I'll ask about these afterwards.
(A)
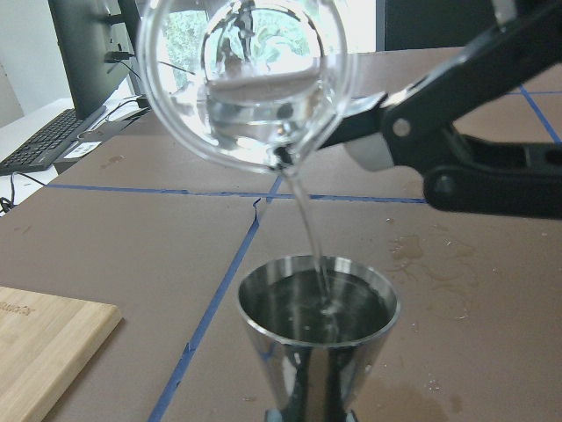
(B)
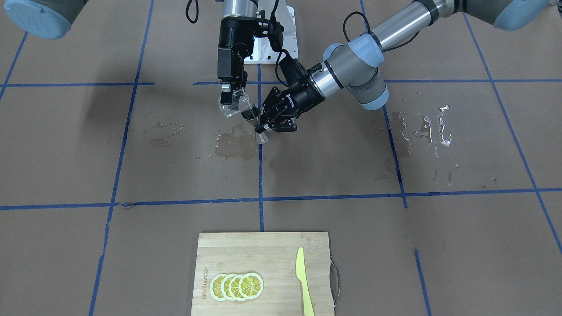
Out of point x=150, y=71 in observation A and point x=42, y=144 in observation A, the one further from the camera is point x=42, y=144 in observation A.
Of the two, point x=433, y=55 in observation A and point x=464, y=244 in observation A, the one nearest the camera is point x=464, y=244 in observation A.
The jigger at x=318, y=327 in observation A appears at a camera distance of 14 cm.
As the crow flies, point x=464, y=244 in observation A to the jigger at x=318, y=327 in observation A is 35 cm.
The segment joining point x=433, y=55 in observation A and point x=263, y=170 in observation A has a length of 113 cm.
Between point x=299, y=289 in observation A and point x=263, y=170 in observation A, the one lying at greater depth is point x=299, y=289 in observation A.
